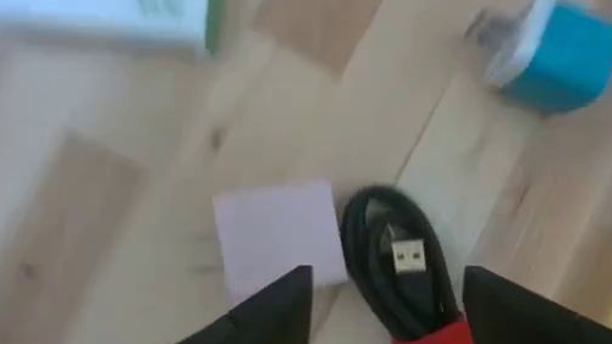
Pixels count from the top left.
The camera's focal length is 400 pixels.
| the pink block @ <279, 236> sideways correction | left: 36 millimeters |
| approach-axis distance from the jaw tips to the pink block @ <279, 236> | 34 millimeters |
